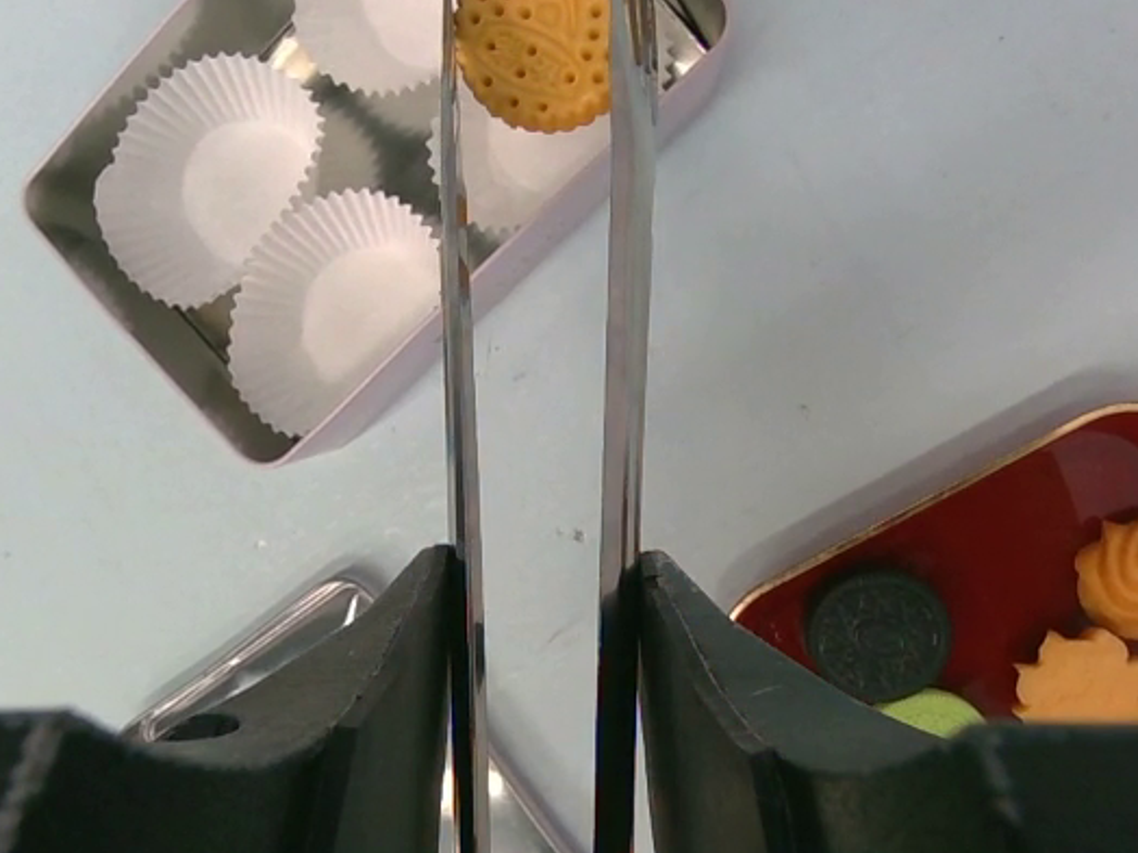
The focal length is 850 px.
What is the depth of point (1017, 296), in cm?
27.0
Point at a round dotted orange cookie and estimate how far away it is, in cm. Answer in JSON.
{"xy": [530, 7], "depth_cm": 19.7}
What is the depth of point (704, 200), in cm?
27.6
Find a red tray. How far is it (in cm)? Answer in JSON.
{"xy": [993, 541], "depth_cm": 27.7}
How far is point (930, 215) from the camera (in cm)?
27.0
